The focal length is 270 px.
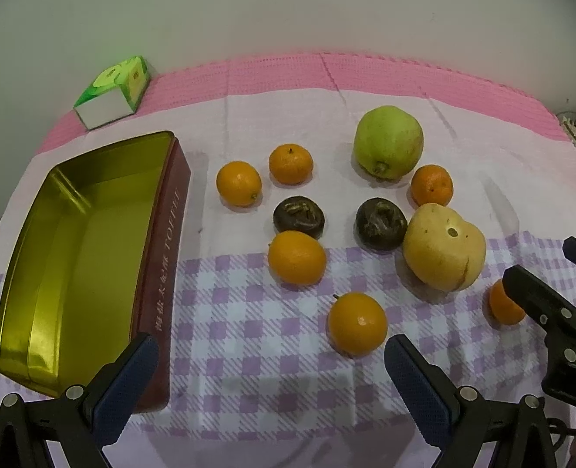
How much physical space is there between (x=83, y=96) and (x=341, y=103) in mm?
385

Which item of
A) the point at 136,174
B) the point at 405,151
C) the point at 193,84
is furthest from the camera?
the point at 193,84

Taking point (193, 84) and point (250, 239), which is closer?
point (250, 239)

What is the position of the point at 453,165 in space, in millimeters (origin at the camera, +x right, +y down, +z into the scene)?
(190, -82, 257)

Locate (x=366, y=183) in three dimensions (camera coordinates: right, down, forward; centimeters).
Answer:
(7.3, -4.7, 23.9)

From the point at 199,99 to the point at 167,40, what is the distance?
0.551 ft

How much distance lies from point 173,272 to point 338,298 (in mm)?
125

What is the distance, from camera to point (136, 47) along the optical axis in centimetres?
33.6

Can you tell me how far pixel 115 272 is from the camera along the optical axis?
0.198m

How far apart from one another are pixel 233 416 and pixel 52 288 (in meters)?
0.220

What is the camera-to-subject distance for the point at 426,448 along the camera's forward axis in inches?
4.83

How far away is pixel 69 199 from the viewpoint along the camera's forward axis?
245 millimetres

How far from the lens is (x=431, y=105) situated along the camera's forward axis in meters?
0.324

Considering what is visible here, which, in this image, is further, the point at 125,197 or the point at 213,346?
the point at 125,197

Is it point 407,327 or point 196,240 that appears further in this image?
point 196,240

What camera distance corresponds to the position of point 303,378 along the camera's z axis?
15.6cm

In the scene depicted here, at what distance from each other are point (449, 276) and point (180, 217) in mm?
214

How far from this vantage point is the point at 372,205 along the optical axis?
19.7 cm

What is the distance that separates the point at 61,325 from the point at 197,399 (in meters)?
0.152

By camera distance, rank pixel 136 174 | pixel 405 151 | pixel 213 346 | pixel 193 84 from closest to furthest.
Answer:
1. pixel 213 346
2. pixel 405 151
3. pixel 136 174
4. pixel 193 84

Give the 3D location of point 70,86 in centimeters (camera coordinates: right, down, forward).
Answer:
(-43.1, -31.8, 34.7)

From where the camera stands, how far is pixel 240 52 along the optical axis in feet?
1.285

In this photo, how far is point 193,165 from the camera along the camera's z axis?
26.0 cm
